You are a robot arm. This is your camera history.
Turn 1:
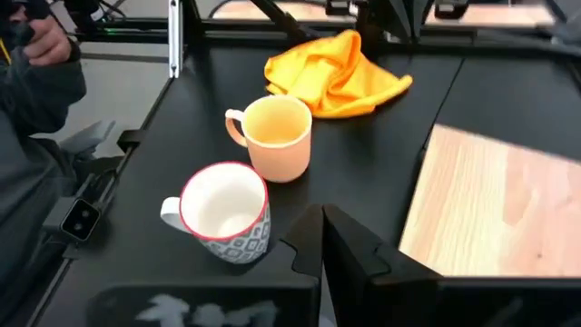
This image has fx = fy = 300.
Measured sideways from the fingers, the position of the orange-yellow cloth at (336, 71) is 2.6 in to the right.
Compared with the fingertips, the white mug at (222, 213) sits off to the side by 3.0 in to the left.
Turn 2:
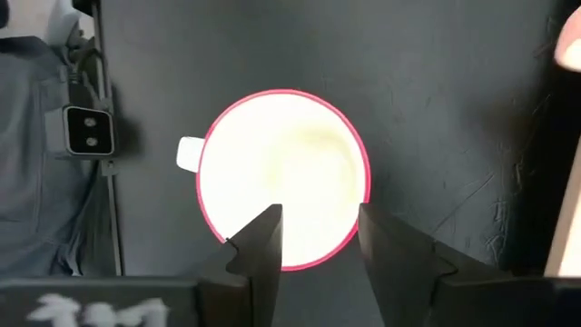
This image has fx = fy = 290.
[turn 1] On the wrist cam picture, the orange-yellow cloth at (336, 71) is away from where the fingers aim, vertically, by 1.2 in up.
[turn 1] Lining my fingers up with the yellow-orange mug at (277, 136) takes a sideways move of 1.2 in to the left.
